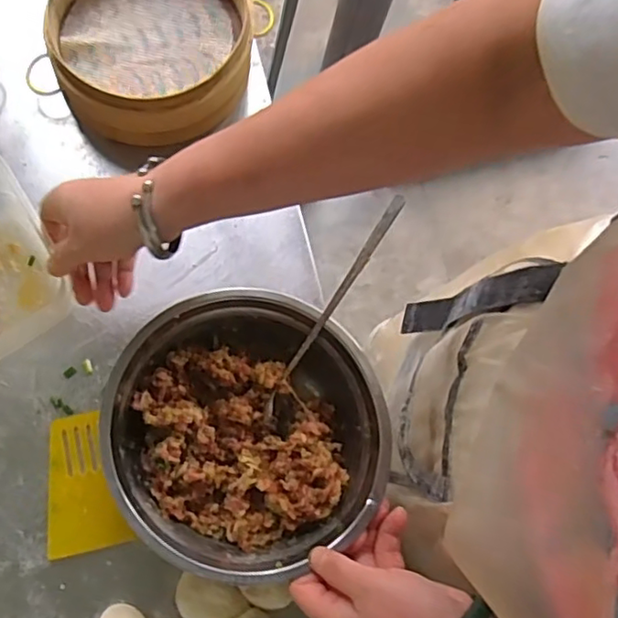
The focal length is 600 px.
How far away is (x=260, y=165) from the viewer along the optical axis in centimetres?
33.8

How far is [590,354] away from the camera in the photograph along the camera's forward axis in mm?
266

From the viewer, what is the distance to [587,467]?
10.15 inches

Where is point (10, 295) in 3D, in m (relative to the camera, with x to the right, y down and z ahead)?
(-0.252, -0.012, 0.464)

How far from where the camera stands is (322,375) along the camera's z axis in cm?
48.3

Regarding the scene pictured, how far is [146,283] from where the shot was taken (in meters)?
0.492

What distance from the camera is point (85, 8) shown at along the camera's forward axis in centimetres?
51.5

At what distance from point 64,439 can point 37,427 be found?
0.026m

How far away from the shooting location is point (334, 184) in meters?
0.363

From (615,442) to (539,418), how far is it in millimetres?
49

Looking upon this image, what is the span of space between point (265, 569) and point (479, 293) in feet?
0.854

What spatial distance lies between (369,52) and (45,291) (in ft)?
1.019

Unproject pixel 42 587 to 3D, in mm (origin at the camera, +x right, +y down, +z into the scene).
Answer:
(-203, 213, 416)

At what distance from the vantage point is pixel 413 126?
13.18 inches

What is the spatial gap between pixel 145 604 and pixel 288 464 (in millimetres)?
157

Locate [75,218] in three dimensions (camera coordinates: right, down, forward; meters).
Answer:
(-0.148, -0.057, 0.357)

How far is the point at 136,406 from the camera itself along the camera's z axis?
1.392 ft

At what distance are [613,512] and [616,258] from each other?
100mm
